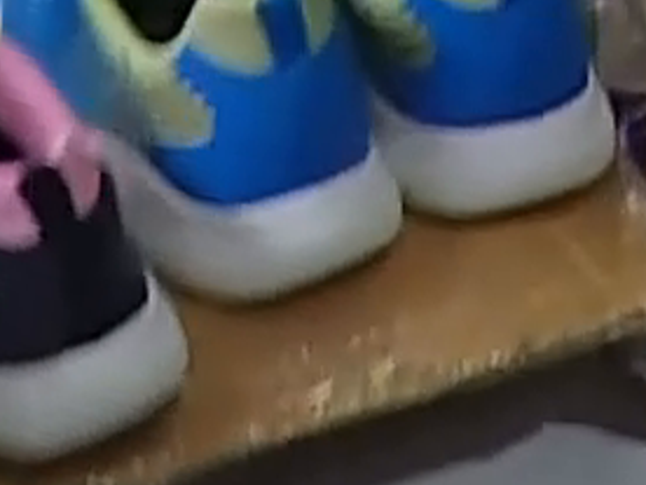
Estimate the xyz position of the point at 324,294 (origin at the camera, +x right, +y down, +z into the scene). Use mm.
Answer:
(0, 17, 542)

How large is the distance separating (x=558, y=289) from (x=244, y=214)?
0.339 feet

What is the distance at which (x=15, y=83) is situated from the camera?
0.518 m

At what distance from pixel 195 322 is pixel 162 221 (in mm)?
33

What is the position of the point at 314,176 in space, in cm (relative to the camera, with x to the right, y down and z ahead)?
(-0.3, -2.1, 54.3)

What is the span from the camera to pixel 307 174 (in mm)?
540

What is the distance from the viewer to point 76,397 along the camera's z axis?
480 millimetres

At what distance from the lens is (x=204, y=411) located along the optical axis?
1.668 ft

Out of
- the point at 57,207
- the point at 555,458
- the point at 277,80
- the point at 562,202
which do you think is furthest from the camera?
the point at 555,458

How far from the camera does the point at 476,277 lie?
55.1cm

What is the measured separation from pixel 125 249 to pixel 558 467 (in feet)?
0.803

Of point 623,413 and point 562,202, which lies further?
point 623,413

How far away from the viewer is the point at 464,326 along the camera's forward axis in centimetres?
53.0

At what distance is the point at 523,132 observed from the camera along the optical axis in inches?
21.76

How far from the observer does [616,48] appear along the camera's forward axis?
1.050 metres

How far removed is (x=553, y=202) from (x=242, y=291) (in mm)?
114

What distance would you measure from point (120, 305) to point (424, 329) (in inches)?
4.17

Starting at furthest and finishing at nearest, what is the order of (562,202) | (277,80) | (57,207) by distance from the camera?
(562,202)
(277,80)
(57,207)

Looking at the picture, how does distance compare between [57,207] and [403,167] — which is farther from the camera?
[403,167]

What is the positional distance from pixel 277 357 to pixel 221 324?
21 mm

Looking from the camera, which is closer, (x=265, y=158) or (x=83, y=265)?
(x=83, y=265)

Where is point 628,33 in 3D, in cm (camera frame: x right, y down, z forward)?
(18.9, -12.8, 104.6)

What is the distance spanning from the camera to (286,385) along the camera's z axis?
522mm
